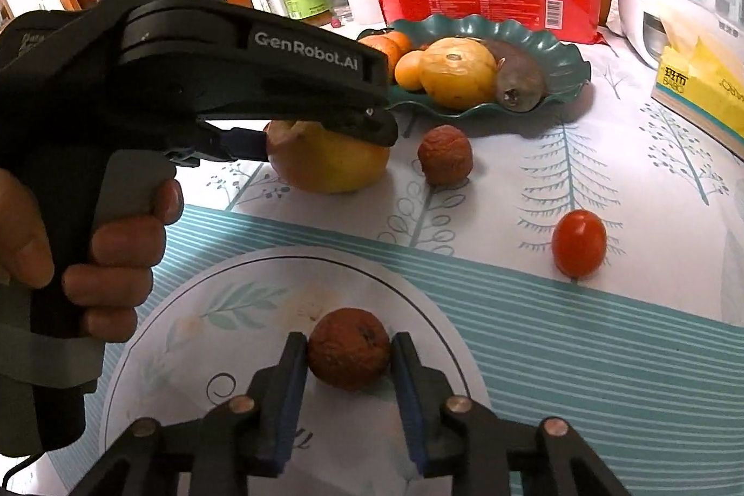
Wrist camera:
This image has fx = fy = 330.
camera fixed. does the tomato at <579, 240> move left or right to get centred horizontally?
left
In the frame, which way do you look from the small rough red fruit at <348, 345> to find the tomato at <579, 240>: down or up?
up
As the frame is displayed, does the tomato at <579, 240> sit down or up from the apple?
down
